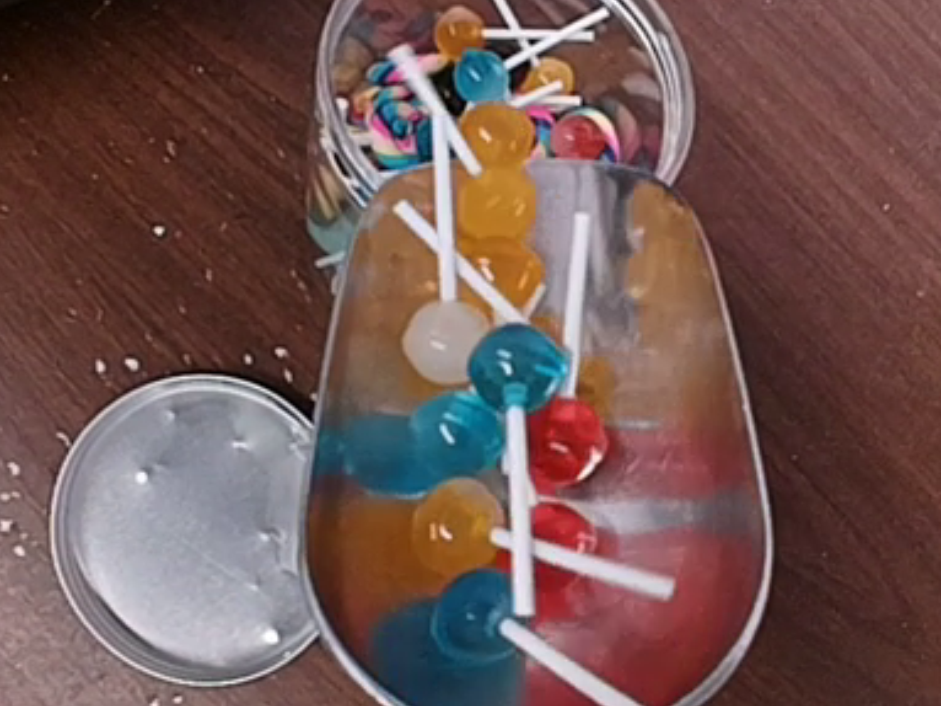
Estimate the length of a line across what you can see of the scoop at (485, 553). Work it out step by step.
True size ≈ 6.0 cm
Endpoints: (303, 553), (770, 553)
Size in the image = 770 - 303 = 467 px
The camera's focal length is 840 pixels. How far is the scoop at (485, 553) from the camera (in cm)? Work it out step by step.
Depth = focal length · true size / size in the image = 840 · 6.0 / 467 = 10.8 cm
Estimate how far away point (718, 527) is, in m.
0.108
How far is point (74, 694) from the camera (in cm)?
20.2
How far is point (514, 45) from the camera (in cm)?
21.1
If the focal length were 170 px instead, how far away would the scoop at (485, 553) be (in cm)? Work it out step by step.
Depth = focal length · true size / size in the image = 170 · 6.0 / 467 = 2.2 cm
